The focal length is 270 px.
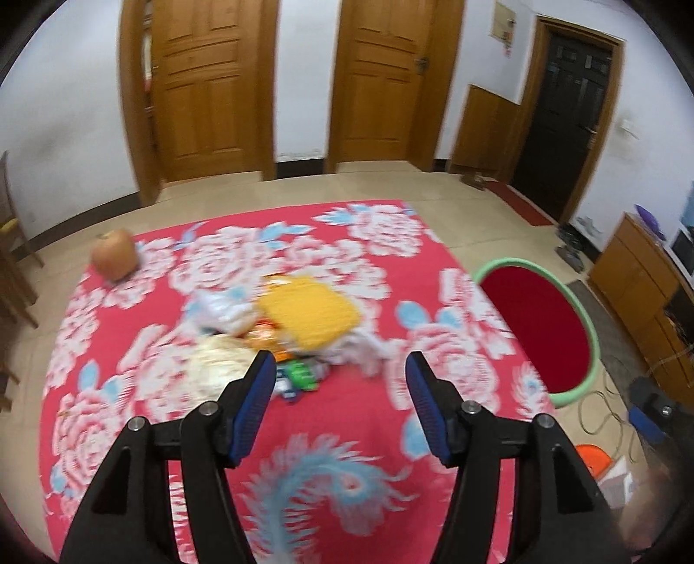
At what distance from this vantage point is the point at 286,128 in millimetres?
1472

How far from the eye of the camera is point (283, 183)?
165.8 centimetres

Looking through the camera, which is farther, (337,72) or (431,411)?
(337,72)

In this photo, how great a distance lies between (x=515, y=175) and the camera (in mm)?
2229

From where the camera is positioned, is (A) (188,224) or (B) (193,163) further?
(B) (193,163)

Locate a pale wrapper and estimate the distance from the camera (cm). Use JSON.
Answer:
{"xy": [218, 367], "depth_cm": 15.8}

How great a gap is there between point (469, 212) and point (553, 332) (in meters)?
1.50

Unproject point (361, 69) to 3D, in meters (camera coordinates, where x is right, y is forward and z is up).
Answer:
(0.133, 1.466, 1.585)

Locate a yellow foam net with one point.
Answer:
(310, 314)

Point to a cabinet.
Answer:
(641, 282)

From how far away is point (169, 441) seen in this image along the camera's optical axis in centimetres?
5.9

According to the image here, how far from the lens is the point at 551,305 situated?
1.192ft

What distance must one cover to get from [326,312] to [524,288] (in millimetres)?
383

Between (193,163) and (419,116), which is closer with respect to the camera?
(193,163)

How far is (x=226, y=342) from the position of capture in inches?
7.08

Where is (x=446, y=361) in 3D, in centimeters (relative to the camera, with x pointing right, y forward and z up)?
(9.8, 23.3, -7.1)

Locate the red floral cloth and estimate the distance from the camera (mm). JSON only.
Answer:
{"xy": [369, 416], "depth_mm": 193}

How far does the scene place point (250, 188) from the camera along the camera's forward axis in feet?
5.20

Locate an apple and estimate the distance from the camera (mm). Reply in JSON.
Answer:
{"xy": [115, 257], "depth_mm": 236}

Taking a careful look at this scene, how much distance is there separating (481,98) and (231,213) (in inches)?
85.52

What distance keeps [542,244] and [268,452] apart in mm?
2067

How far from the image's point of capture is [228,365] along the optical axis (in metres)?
0.16
